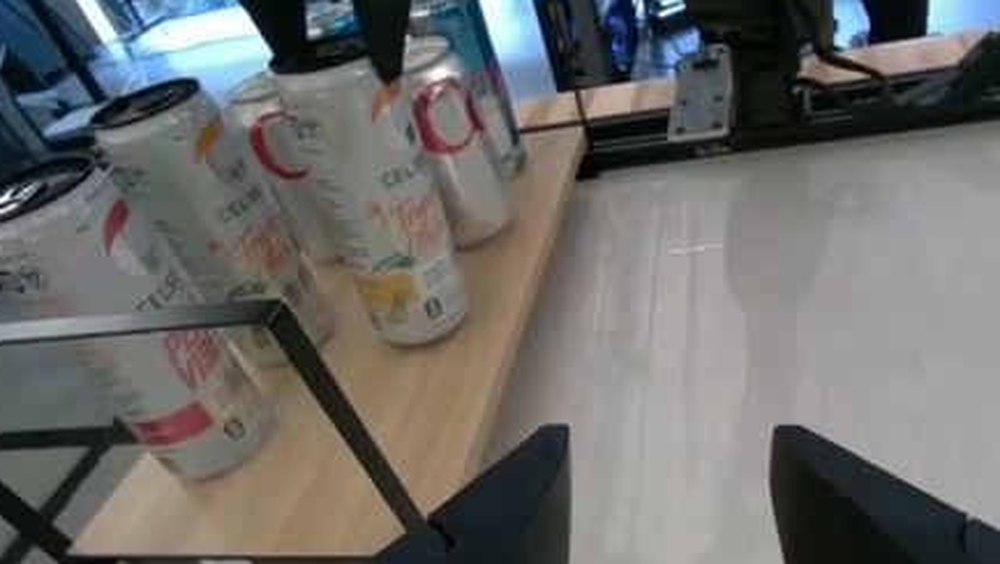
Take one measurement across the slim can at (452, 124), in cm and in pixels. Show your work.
Real size ≈ 12.4 cm
Endpoints: (425, 40), (488, 236)
Size in the image = sqrt((488 - 425)^2 + (236 - 40)^2) = 206 px
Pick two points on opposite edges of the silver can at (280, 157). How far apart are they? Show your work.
Real size ≈ 12.3 cm
Endpoints: (241, 85), (336, 259)
Size in the image = sqrt((336 - 241)^2 + (259 - 85)^2) = 198 px
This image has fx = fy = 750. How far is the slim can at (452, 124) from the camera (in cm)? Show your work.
Distance from the camera = focal length * real size / size in the image = 750 * 12.4 / 206 = 45.1 cm
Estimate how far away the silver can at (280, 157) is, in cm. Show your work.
Distance from the camera = focal length * real size / size in the image = 750 * 12.3 / 198 = 46.6 cm
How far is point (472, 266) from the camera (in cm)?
48.4
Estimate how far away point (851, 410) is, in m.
0.381
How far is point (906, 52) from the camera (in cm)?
66.7
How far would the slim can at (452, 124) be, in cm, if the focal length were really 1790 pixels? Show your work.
Distance from the camera = focal length * real size / size in the image = 1790 * 12.4 / 206 = 107.7 cm
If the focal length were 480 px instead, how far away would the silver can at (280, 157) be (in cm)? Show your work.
Distance from the camera = focal length * real size / size in the image = 480 * 12.3 / 198 = 29.8 cm
